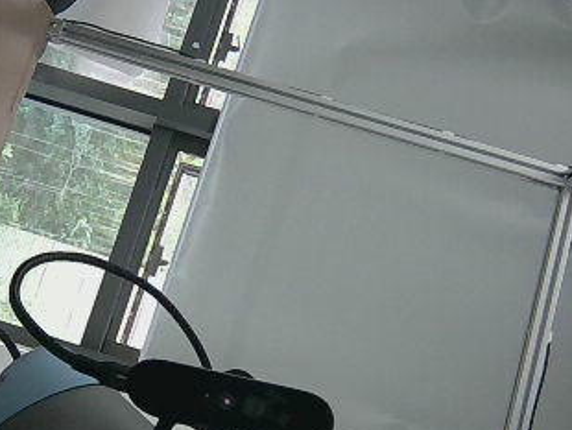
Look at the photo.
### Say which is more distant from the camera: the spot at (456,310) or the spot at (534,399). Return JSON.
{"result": "spot at (456,310)"}

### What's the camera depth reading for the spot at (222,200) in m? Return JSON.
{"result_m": 2.72}

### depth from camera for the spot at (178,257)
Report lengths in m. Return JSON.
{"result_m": 2.66}

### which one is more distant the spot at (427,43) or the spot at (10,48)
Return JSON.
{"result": "spot at (427,43)"}

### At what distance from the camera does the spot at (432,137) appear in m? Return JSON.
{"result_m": 1.45}

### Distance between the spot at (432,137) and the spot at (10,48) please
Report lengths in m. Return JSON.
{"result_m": 0.69}

